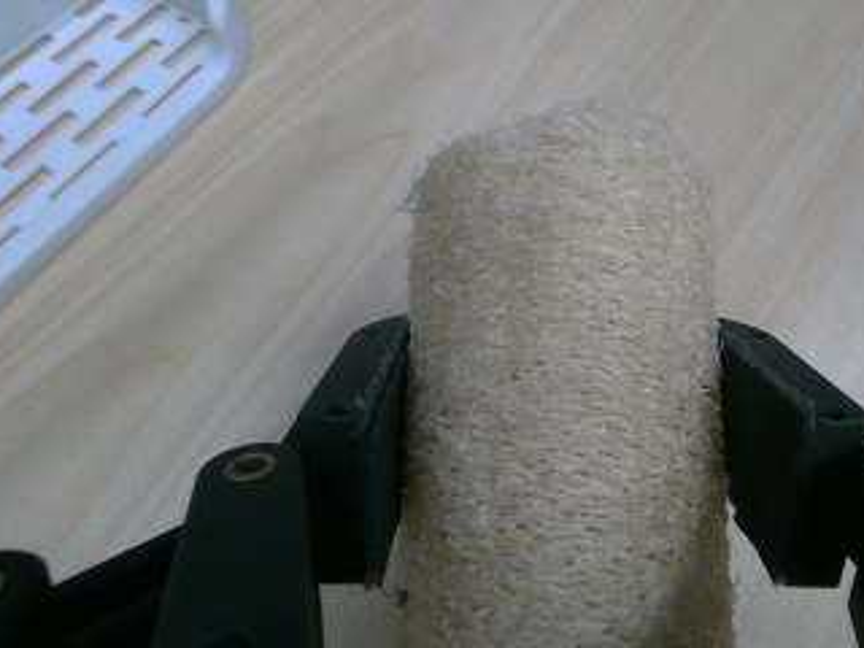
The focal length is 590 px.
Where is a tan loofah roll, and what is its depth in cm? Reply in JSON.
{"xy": [565, 541], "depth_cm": 6.5}
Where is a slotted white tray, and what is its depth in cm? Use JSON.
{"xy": [76, 82], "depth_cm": 16.2}
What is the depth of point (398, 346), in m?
0.087
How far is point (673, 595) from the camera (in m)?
0.067
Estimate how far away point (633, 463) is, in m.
0.069
